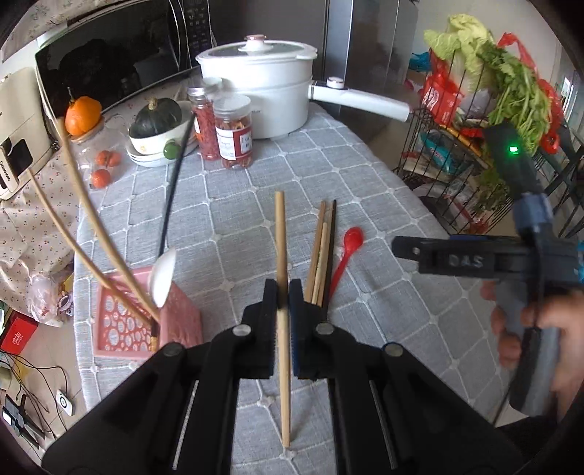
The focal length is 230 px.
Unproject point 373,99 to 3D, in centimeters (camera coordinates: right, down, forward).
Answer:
(17.5, -25.0, 35.6)

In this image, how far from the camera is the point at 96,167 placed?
0.332 m

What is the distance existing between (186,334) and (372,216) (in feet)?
0.946

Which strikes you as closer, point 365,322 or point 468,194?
point 365,322

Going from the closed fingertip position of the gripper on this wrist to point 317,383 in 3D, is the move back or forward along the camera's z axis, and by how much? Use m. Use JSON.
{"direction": "forward", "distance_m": 0.059}

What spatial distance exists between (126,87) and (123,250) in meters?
0.399

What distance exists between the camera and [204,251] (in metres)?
0.281

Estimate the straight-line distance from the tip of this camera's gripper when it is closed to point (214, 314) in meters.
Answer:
0.144

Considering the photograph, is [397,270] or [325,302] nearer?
[325,302]

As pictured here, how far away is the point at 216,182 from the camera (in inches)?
14.01

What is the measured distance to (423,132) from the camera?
1.344 feet

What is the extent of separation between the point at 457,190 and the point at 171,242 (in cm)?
54.3

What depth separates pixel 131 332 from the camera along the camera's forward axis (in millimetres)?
171

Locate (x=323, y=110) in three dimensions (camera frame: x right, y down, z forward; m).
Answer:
(0.107, -0.308, 0.518)

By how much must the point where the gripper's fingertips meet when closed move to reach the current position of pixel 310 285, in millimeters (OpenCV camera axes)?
(33, 29, 121)

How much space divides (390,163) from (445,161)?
0.570m

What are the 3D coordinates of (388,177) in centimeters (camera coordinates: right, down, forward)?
(19.2, -9.5, 36.7)

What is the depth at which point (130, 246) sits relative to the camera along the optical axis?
0.920ft

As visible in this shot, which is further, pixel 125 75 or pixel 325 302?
pixel 125 75

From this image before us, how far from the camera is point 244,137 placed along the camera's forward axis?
0.326 m

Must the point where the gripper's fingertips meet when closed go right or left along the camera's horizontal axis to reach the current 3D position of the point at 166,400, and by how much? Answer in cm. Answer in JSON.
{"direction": "left", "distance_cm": 3.2}

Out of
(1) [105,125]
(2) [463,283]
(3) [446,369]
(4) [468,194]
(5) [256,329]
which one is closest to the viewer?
(5) [256,329]

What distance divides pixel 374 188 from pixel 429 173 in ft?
0.699

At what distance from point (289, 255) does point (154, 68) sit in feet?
1.795

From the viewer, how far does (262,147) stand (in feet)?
1.347

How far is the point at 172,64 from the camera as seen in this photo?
1.335ft

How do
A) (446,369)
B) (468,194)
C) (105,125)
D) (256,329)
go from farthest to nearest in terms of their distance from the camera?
1. (468,194)
2. (105,125)
3. (446,369)
4. (256,329)
